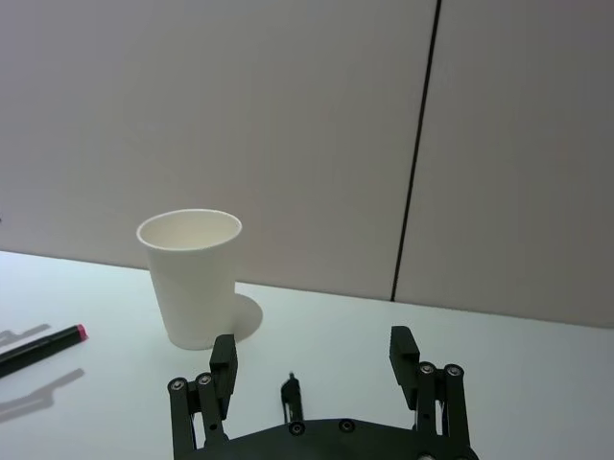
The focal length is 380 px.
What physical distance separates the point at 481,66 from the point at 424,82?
0.153 ft

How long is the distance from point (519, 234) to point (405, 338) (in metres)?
0.277

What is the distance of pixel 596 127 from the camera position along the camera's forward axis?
317mm

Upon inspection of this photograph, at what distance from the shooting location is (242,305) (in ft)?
1.387

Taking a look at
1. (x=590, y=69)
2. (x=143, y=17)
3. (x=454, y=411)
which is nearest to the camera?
(x=454, y=411)

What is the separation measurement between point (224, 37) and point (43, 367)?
0.342 m

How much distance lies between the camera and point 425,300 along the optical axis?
1.397ft

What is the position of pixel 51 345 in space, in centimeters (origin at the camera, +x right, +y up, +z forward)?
(-23.1, -10.5, 34.1)

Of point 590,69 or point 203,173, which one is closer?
point 590,69

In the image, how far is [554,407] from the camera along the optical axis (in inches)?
12.38

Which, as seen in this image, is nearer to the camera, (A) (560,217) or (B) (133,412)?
(B) (133,412)

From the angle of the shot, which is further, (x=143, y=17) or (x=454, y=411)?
(x=143, y=17)

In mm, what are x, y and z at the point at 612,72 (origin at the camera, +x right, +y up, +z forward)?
(245, 125, 298)

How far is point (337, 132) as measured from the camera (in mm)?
367

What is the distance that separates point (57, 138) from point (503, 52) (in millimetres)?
467

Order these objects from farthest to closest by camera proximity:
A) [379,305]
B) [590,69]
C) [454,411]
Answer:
[379,305]
[590,69]
[454,411]

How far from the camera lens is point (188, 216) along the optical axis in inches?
14.58

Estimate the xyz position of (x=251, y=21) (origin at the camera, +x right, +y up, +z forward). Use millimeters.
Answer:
(-47, 189, 339)

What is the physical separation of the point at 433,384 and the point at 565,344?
322 millimetres

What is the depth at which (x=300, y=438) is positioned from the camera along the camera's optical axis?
4.17 inches

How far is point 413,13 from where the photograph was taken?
311mm

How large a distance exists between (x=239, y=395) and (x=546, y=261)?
0.324m

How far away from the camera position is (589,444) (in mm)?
289
